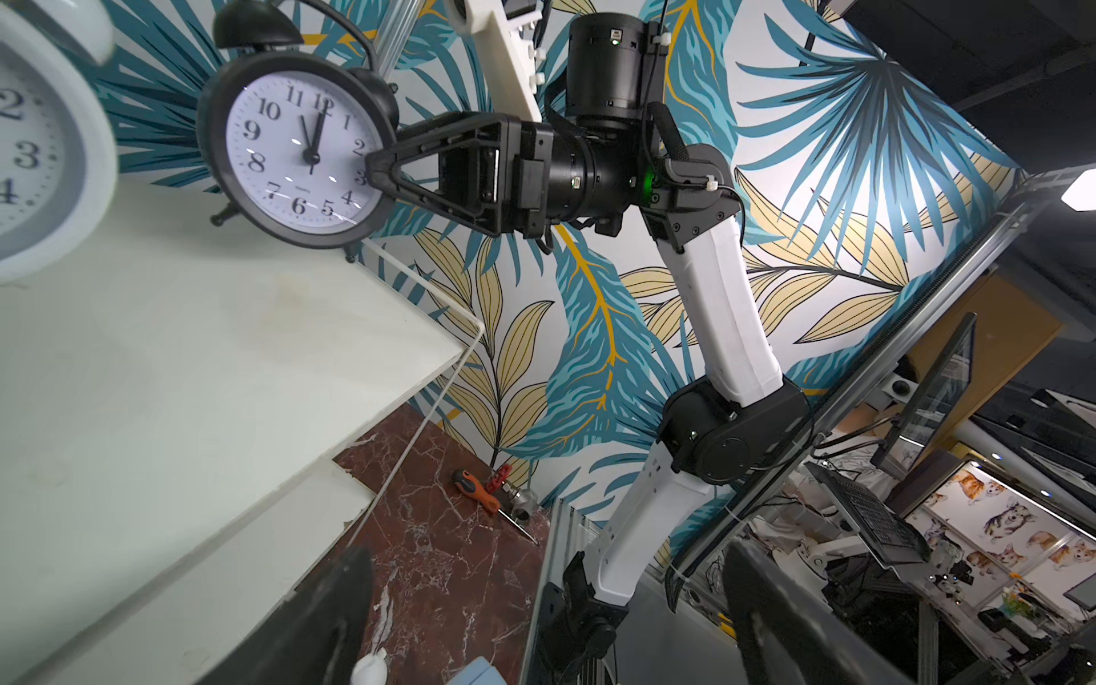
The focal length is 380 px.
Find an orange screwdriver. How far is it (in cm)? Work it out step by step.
Position in the image: (466, 481)
Edge pixels: (453, 472), (538, 545)
Apparent size = sqrt((538 - 453)**2 + (545 - 472)**2) = 112 px
True size ~ 20.1 cm
Distance from the camera = focal length * true size / apparent size = 380 * 20.1 / 112 = 68.2 cm
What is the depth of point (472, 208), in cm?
23.9
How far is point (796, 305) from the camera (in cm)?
69.4
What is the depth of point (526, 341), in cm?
78.0
